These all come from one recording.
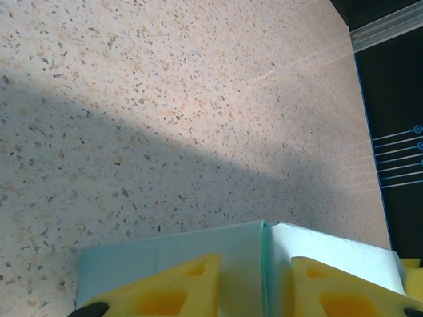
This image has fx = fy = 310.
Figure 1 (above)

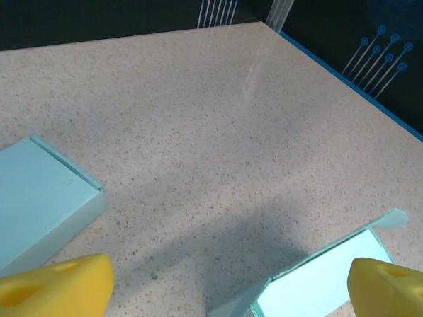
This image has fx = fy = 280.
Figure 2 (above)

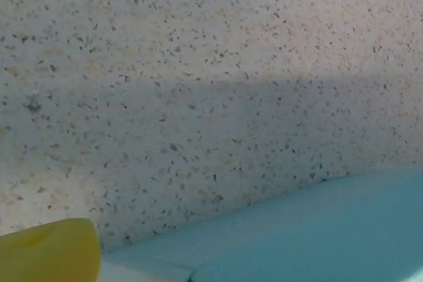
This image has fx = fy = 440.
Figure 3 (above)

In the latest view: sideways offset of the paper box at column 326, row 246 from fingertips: Right 16 mm
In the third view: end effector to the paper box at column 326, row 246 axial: 33 mm
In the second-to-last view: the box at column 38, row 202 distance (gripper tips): 237 mm
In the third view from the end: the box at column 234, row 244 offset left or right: Left 6 mm
